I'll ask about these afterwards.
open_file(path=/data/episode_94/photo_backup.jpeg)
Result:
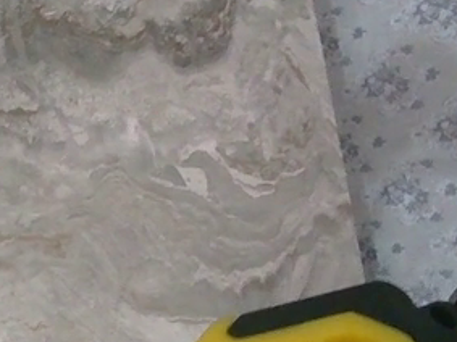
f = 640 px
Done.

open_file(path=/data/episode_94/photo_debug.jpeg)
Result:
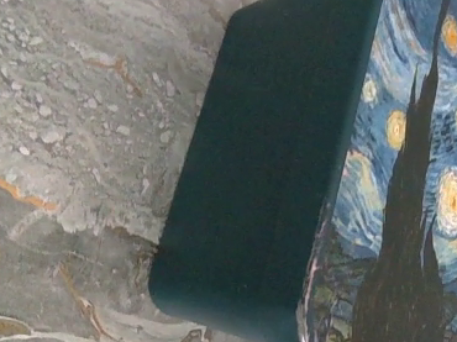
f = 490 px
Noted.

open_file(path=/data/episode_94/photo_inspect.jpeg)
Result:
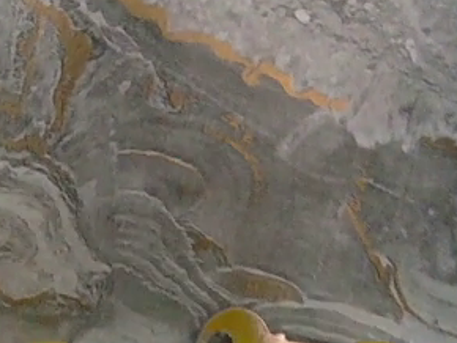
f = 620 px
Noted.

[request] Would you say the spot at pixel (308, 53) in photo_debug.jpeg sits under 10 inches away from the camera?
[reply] yes
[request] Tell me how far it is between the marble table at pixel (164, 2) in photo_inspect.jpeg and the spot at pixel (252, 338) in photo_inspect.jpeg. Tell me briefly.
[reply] Approximately 2.5 inches.
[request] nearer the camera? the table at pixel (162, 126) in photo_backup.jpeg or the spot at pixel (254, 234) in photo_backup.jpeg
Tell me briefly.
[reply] The table at pixel (162, 126) in photo_backup.jpeg is in front.
